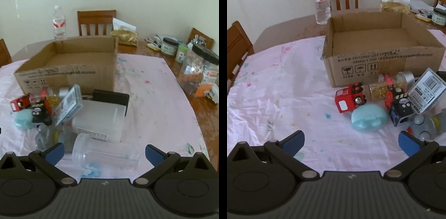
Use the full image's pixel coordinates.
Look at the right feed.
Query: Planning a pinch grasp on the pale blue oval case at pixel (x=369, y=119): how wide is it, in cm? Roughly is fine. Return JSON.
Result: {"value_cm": 6}
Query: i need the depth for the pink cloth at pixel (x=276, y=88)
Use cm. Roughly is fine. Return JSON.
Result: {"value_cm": 30}
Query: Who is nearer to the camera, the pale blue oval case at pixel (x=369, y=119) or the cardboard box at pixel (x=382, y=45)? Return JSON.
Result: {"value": "pale blue oval case"}
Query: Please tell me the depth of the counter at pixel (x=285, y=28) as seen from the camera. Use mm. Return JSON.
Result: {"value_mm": 543}
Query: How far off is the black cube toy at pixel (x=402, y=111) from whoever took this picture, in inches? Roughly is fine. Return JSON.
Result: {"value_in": 8}
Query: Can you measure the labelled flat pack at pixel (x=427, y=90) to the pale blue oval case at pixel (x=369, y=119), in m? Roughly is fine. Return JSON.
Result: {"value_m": 0.11}
